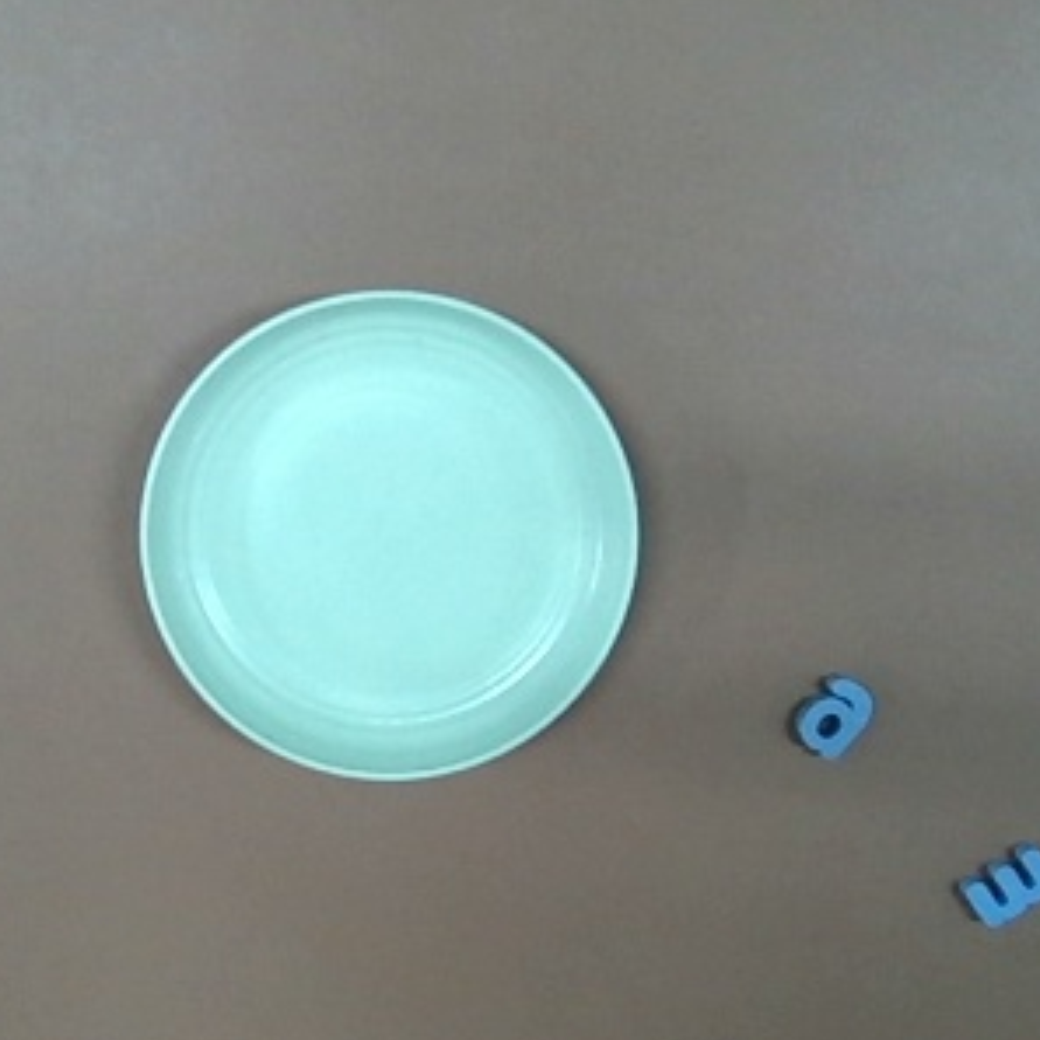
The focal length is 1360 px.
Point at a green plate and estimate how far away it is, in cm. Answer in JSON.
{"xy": [386, 502], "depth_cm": 56.1}
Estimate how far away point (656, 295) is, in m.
0.544
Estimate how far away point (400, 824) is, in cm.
59.8
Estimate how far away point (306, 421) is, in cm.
55.5
